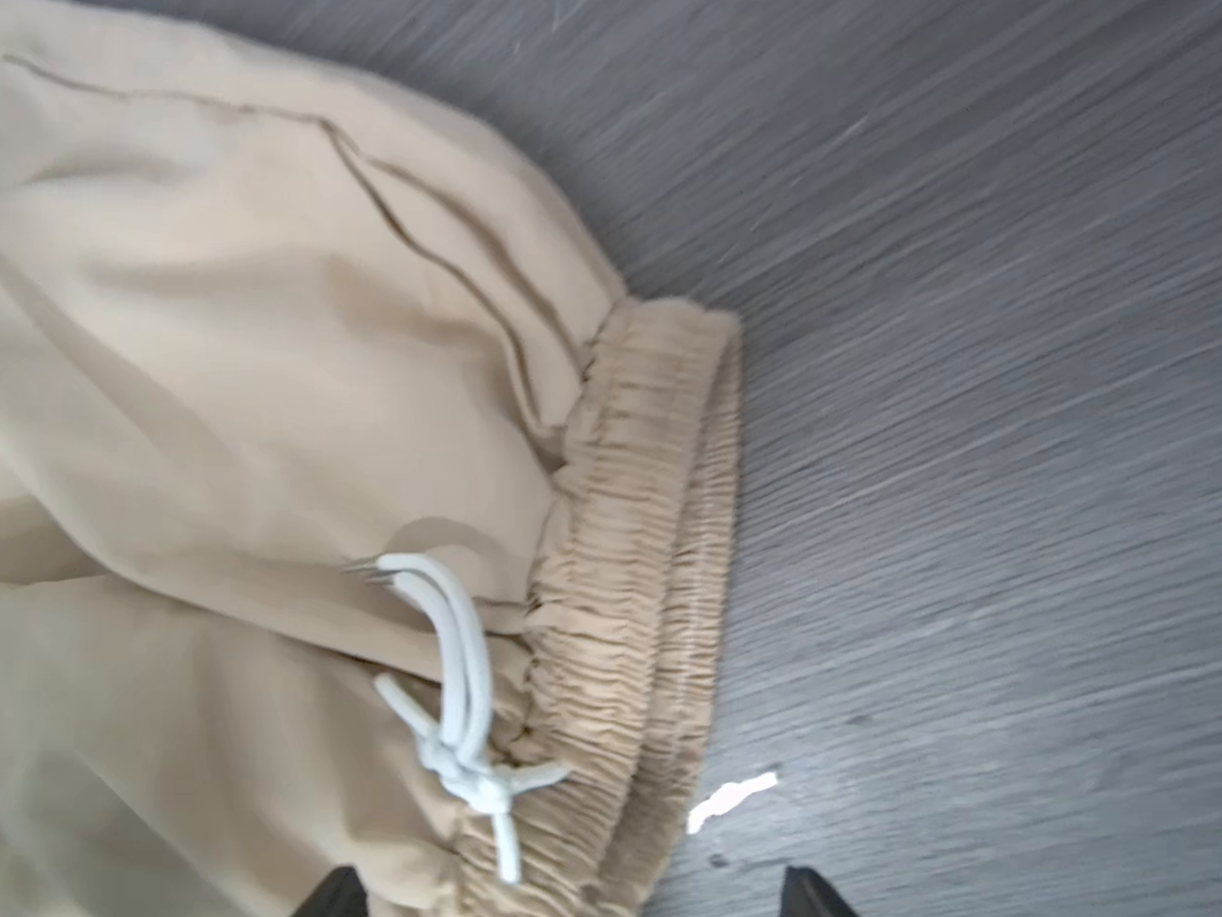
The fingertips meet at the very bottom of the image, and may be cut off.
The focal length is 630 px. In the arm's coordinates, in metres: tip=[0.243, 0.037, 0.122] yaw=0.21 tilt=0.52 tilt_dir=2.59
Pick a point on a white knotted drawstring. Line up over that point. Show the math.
White knotted drawstring: pixel (453, 737)
Where the gripper would land: (697, 683)
Offset right in the picture ~ -0.056 m
Offset up in the picture ~ -0.008 m
Picture right, in the arm's axes = (cos(yaw), sin(yaw)) = (cos(0.21), sin(0.21)) = (0.978, 0.208)
Picture up, in the arm's axes = (-sin(yaw), cos(yaw)) = (-0.208, 0.978)
Move = offset right * picture right + offset up * picture up = -0.056 * (0.978, 0.208) + (-0.008) * (-0.208, 0.978) = (-0.053, -0.019) m
New position = tip + move = (0.243, 0.037) + (-0.053, -0.019) = (0.190, 0.018) m
Length of the move = sqrt((-0.053)**2 + (-0.019)**2) = 0.056 m
Already lined up (within 0.02 m)? 0.056 >= 0.02, so no
